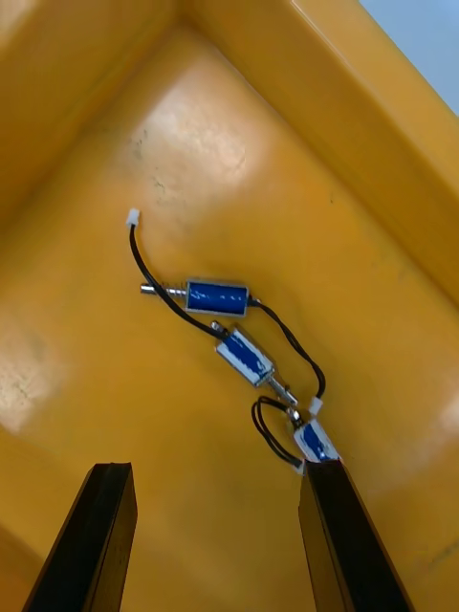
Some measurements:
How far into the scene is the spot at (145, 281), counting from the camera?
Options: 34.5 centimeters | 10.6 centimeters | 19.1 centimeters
19.1 centimeters
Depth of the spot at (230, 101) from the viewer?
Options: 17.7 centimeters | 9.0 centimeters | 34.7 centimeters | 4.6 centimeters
17.7 centimeters
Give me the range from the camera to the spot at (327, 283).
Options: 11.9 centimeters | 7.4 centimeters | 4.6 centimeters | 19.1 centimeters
19.1 centimeters
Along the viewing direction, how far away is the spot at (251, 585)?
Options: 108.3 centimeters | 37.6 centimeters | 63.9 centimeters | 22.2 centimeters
22.2 centimeters
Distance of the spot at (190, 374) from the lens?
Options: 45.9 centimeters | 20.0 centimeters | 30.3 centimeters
20.0 centimeters
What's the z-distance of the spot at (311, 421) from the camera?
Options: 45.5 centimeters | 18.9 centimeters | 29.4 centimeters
18.9 centimeters
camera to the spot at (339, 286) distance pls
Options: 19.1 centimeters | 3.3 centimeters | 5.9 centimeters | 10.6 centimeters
19.1 centimeters
